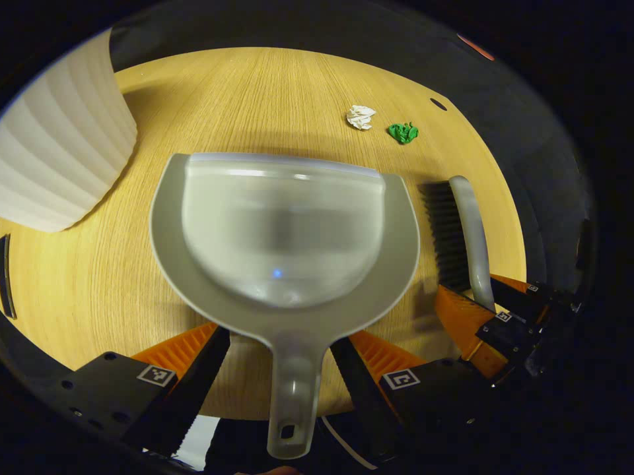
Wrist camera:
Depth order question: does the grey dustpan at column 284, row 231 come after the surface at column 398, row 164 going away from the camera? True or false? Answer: False
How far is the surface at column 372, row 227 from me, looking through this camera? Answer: The estimated depth of the surface at column 372, row 227 from the camera is 16.4 cm.
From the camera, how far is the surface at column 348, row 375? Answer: From the lens, the surface at column 348, row 375 is about 9.6 cm away.
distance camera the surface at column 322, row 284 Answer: The distance between the camera and the surface at column 322, row 284 comes out to 14.4 cm.
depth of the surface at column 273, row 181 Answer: The distance from the camera to the surface at column 273, row 181 is 14.7 cm.
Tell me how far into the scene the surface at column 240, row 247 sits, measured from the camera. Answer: The surface at column 240, row 247 is at a depth of 13.6 cm.
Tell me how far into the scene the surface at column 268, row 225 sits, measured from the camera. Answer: From the viewpoint of this photo, the surface at column 268, row 225 is 14.3 cm away.
